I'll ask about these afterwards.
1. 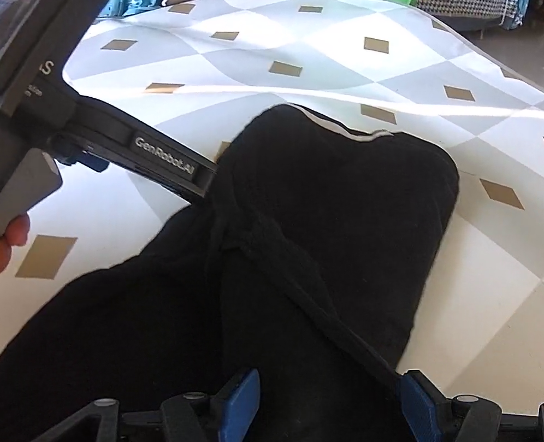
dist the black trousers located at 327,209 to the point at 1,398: 24.7 centimeters
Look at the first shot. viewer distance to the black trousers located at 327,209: 28.0 centimeters
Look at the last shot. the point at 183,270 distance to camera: 24.8 centimeters
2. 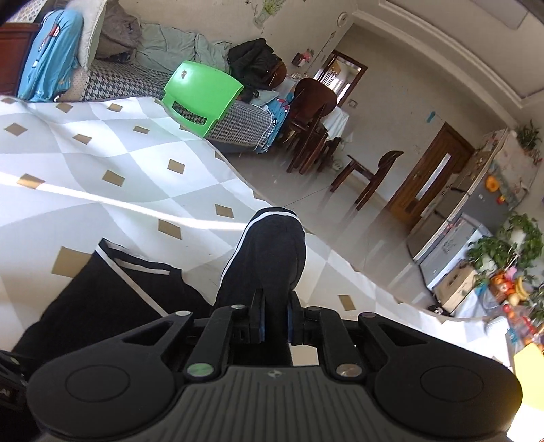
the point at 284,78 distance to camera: 201.0 centimeters
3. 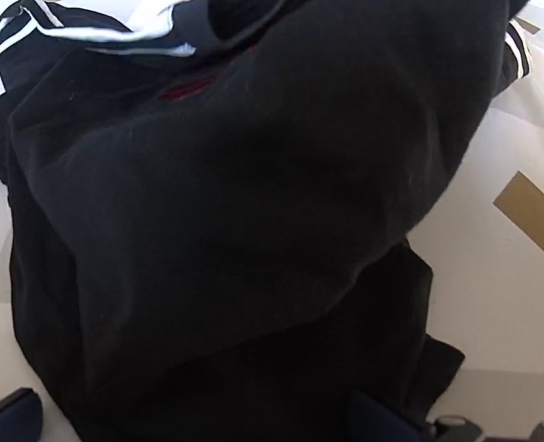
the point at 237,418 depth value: 13.1 centimeters
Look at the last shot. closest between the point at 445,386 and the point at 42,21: the point at 445,386
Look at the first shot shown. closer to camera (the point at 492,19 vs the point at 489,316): the point at 489,316
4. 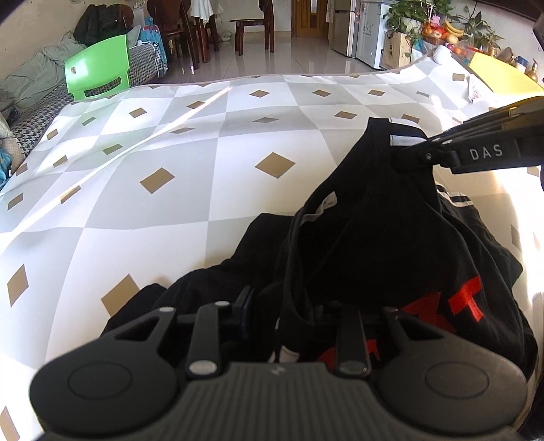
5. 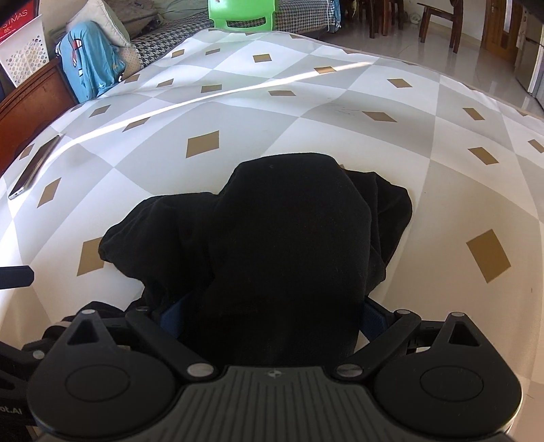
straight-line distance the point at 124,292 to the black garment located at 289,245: 16.6 centimeters
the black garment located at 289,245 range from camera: 11.5 centimeters
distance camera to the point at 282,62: 51.4 centimeters
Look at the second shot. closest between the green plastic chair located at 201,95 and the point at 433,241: the green plastic chair located at 201,95
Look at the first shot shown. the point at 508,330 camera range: 23.1 centimeters
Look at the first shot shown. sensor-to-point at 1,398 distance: 18.4 centimeters
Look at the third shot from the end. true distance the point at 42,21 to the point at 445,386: 24.6 centimeters
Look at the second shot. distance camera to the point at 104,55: 68.9 centimeters
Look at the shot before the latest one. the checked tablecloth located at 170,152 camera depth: 37.3 centimeters
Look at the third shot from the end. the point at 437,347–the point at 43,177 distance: 15.2 centimeters
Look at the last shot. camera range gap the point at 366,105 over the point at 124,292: 16.0 centimeters
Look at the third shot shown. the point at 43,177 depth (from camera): 14.2 centimeters
